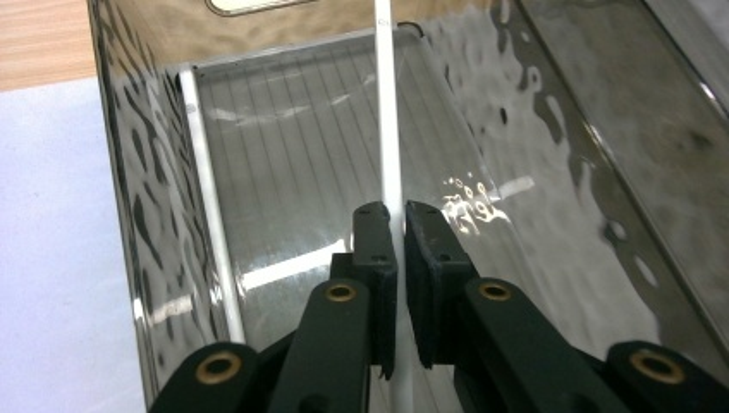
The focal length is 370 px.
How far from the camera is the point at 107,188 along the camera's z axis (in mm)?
183

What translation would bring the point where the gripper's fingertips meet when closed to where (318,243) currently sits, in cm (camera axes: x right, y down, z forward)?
(-3.2, 1.0, 6.8)

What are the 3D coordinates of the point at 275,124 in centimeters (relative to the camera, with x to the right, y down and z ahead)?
(-4.8, -4.4, 20.2)

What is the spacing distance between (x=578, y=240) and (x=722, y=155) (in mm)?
58

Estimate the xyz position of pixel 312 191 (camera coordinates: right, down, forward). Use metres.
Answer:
(-0.027, -0.008, 0.190)

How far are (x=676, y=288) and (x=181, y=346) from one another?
15.3cm

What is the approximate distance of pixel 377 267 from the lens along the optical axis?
78 millimetres

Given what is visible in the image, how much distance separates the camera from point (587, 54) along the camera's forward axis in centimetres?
18.2

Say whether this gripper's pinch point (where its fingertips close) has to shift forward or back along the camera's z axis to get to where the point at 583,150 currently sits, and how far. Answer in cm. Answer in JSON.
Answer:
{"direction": "forward", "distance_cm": 2.0}

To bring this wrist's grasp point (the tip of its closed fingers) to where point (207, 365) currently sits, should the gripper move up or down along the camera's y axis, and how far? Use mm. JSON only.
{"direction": "down", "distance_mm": 17}

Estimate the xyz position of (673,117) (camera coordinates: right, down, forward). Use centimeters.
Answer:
(12.6, -3.6, 15.1)

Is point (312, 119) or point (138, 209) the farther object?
point (312, 119)

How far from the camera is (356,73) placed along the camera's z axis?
0.218 m

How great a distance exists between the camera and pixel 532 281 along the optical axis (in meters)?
0.182

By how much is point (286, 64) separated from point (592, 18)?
0.520 feet

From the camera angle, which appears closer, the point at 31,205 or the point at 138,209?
the point at 138,209

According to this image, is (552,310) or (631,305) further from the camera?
(552,310)

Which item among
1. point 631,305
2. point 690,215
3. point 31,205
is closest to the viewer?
point 631,305

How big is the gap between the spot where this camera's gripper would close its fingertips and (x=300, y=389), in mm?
69

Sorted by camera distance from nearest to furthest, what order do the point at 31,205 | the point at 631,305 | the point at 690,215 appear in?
the point at 631,305
the point at 690,215
the point at 31,205

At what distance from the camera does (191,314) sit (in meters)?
0.133

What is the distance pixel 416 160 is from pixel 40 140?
194 mm

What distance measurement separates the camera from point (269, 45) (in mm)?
216

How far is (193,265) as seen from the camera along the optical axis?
0.152 metres

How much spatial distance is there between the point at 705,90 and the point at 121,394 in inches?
10.18

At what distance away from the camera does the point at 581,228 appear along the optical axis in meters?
0.144

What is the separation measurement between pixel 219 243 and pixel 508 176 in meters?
0.142
